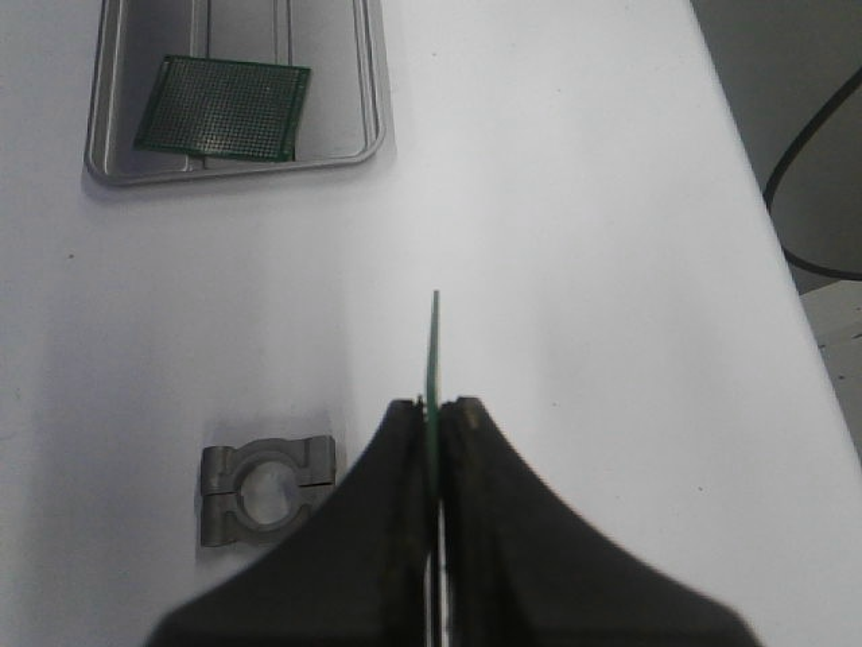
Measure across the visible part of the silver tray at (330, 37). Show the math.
Physical size ≈ 14.4 cm
Edges: (93, 92), (379, 92)
Apparent size = 379 - 93 = 286 px
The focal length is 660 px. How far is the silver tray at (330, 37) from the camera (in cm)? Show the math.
Depth = focal length · physical size / apparent size = 660 · 14.4 / 286 = 33.2 cm
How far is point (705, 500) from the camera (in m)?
0.269
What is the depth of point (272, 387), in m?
0.288
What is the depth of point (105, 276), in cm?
30.9
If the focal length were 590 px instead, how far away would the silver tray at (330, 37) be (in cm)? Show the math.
Depth = focal length · physical size / apparent size = 590 · 14.4 / 286 = 29.7 cm
